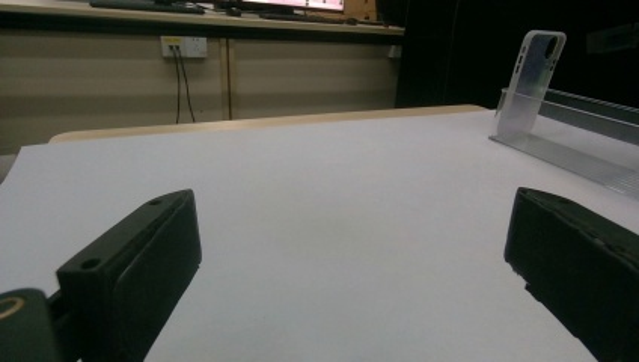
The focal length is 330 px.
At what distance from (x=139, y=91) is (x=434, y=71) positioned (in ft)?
4.035

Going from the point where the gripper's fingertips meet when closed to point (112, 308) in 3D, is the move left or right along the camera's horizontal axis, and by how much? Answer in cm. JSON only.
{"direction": "left", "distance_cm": 4.5}

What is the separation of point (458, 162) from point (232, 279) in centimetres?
30.7

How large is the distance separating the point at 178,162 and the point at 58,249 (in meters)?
0.138

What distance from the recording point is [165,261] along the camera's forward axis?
0.072 m

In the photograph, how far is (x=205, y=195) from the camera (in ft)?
0.944

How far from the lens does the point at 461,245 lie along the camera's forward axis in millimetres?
259

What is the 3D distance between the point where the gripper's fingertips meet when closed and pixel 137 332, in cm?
7.1

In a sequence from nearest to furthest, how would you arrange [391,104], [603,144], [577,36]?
[603,144] < [577,36] < [391,104]

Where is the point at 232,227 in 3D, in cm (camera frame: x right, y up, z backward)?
(-6.8, -3.5, -25.4)

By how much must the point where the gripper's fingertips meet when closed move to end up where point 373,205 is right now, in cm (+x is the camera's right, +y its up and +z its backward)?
(3.8, -1.5, -18.3)

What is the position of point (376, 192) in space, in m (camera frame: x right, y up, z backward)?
(0.054, -0.011, -0.318)

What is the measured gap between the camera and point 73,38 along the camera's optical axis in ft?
3.654

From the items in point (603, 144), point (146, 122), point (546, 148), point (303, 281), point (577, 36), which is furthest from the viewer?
point (146, 122)

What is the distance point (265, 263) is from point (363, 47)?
173.1 cm

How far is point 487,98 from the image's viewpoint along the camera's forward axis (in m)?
1.255

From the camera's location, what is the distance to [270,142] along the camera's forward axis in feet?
1.304

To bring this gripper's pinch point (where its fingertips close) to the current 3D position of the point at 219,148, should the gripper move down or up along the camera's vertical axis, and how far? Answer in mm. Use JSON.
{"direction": "up", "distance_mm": 45}

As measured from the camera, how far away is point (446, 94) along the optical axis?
140.5 cm

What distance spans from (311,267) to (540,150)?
0.369m

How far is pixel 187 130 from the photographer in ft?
1.541

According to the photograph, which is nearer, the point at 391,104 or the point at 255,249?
the point at 255,249

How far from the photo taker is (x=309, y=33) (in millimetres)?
1149

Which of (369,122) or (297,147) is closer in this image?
(297,147)

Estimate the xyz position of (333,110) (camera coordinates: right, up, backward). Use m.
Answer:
(0.078, 0.397, -1.846)

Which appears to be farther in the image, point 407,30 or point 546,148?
point 407,30

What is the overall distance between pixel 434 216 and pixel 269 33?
38.58 inches
